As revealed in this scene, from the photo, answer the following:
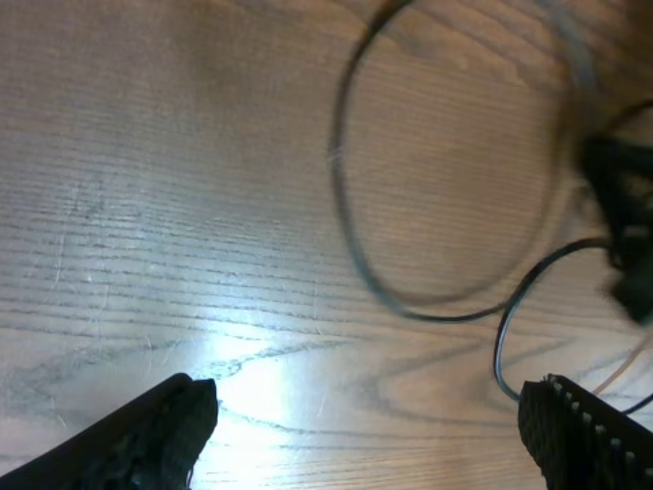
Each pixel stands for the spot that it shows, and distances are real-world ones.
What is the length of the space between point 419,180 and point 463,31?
8.8 centimetres

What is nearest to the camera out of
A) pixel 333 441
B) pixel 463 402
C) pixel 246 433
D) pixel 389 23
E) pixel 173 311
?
pixel 389 23

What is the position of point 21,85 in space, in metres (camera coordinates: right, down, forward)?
(-0.134, -0.071, 0.208)

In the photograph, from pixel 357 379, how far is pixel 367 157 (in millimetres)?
152

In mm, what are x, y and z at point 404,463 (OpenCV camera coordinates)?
(62, 173, 344)

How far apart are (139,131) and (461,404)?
0.292m

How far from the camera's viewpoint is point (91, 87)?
215 millimetres

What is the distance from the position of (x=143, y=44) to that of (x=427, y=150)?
0.159 m

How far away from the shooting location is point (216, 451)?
0.296 m

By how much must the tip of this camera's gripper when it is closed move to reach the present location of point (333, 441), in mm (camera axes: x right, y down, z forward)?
(-3, 108, 224)

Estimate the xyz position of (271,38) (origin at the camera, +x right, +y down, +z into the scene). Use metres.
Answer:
(-0.027, -0.104, 0.225)

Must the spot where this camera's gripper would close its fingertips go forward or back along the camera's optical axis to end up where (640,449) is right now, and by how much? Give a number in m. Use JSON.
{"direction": "back", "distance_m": 0.035}

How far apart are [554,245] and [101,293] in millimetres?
297

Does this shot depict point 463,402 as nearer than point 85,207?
No

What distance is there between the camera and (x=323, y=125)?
0.805ft

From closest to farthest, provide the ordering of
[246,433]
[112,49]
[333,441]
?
[112,49]
[246,433]
[333,441]

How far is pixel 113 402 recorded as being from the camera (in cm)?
26.7

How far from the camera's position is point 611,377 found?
0.379 metres

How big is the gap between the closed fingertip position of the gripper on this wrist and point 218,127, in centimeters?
17.9

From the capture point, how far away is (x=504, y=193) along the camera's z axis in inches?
11.36

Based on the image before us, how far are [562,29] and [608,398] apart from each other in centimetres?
32.9

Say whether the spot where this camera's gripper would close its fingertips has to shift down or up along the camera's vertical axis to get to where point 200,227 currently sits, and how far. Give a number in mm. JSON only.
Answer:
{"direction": "up", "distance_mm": 43}

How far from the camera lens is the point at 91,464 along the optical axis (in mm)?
65

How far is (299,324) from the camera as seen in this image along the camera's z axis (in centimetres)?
28.2

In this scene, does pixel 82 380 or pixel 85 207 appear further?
pixel 82 380

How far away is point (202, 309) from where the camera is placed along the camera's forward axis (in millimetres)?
262

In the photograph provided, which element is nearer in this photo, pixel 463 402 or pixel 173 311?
pixel 173 311
